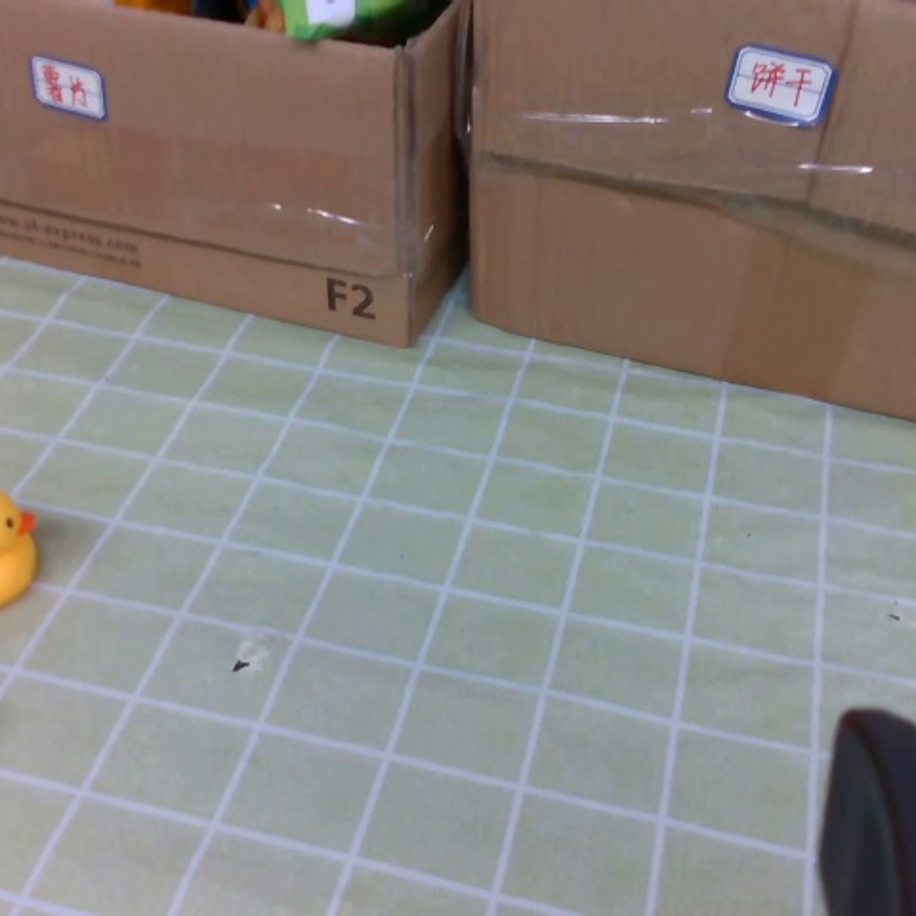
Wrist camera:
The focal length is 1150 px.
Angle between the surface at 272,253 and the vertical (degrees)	7°
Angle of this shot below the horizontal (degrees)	43°
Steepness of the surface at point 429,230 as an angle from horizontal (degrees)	88°
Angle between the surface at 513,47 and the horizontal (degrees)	89°
